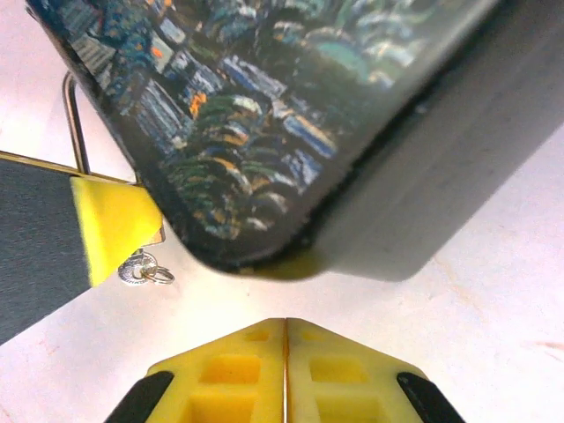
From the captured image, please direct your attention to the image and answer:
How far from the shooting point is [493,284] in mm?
100

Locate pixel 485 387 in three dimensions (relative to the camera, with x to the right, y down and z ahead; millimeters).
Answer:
(57, 49, 95)

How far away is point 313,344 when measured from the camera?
7.5 centimetres

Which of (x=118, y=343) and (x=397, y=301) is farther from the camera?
(x=118, y=343)

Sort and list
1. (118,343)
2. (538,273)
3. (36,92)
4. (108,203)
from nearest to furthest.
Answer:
(538,273) → (108,203) → (118,343) → (36,92)

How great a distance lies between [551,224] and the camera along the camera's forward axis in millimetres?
96

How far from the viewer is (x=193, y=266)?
0.161 metres

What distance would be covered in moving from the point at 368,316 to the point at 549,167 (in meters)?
0.070

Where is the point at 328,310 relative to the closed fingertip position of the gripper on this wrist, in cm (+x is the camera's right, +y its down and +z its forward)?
(1.6, 0.2, 3.0)

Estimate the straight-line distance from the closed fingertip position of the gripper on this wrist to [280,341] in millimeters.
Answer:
18

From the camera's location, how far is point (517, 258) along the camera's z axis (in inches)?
3.85

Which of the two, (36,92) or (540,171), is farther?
(36,92)

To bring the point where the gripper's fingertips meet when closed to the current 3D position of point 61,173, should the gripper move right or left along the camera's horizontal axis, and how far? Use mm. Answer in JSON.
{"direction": "left", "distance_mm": 67}

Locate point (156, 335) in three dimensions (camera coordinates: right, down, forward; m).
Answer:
(-0.059, 0.059, 0.164)

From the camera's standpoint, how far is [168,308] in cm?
16.4

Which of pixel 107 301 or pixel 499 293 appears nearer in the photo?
pixel 499 293

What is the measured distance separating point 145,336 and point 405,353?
122mm

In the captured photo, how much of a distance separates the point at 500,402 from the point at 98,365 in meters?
0.182

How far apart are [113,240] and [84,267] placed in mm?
12

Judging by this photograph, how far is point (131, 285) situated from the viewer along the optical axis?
18.1 centimetres

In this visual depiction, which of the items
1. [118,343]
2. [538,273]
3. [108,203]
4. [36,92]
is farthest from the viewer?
[36,92]

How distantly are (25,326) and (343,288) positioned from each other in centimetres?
10.0

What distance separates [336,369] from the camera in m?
0.072

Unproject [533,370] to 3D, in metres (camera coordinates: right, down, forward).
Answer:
(0.067, 0.042, 0.091)

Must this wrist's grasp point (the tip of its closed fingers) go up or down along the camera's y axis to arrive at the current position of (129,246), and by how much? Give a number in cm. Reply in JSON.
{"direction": "up", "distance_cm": 2.1}

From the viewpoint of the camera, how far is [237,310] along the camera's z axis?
0.143 meters
